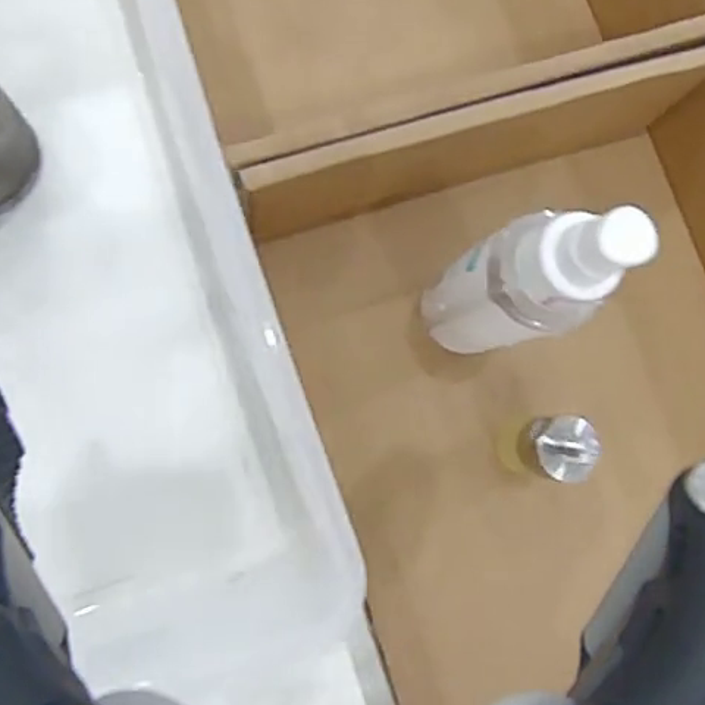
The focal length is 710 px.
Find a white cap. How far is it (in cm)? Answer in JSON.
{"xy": [622, 240], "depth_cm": 17.9}
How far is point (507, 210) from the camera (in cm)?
32.2
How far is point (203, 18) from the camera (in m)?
0.318
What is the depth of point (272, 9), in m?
0.324
